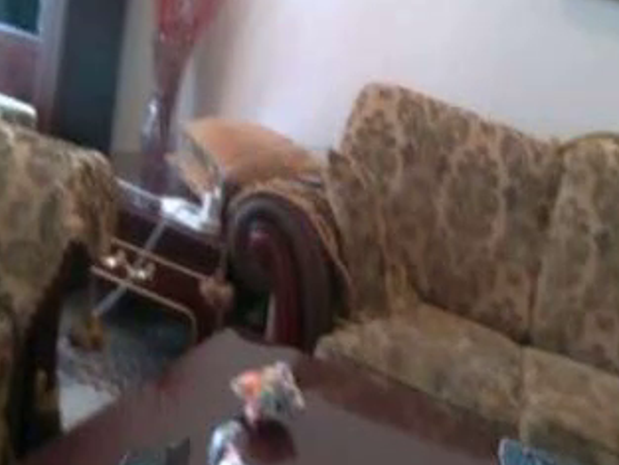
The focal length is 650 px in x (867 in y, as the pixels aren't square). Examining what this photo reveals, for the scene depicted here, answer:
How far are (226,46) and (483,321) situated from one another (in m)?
1.371

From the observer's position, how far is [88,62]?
2.694 m

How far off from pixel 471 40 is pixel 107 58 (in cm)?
153.1

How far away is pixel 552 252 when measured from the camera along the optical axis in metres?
2.088

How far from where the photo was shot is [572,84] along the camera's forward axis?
2336 millimetres

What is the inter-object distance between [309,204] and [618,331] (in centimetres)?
102.2

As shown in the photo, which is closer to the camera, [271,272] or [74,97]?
[271,272]

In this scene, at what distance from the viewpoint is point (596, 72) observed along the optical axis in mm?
2313

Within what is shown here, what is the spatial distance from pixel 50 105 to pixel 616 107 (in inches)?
84.22

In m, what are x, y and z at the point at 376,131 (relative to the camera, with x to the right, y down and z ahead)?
(0.235, -0.266, 2.256)

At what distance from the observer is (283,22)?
264.3 cm

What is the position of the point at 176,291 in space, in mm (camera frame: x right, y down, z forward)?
(-398, 133, 1933)

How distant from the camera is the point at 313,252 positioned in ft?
5.712

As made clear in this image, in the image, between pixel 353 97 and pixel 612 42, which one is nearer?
pixel 612 42

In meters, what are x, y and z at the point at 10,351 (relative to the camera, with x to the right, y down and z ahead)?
(-0.585, 0.174, 1.250)

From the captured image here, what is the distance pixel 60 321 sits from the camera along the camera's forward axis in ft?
4.681

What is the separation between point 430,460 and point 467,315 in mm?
1144

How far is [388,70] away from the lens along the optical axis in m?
2.525

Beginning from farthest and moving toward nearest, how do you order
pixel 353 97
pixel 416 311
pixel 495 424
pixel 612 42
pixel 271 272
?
pixel 353 97
pixel 612 42
pixel 416 311
pixel 271 272
pixel 495 424

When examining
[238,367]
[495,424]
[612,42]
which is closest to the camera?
[238,367]

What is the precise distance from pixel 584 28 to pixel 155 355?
1726mm

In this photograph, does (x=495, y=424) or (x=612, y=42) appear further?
(x=612, y=42)

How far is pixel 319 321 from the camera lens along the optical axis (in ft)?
5.713
